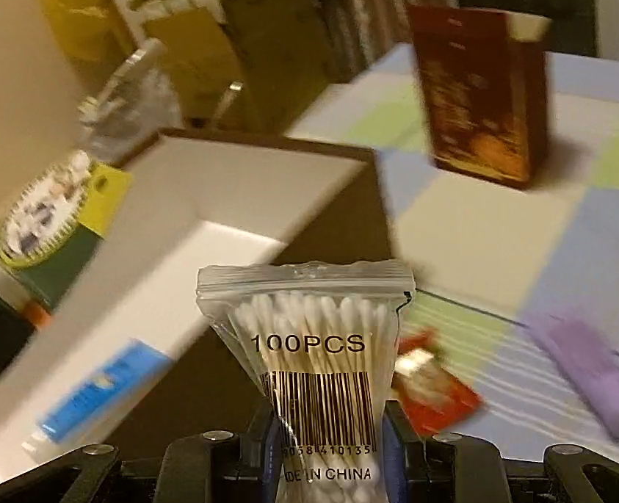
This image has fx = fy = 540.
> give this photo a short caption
gripper holding a bag of cotton swabs
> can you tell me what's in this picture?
a gripper holds a clear zip bag of cotton swabs next to an open box with a blue and white item inside, on a checked tablecloth with a dark red box, a red packet and a purple item.
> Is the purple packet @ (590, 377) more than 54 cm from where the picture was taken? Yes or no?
no
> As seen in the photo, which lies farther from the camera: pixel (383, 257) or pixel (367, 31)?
pixel (367, 31)
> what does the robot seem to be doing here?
it seems to be moving a bag of cotton swabs, maybe to or from the open box.
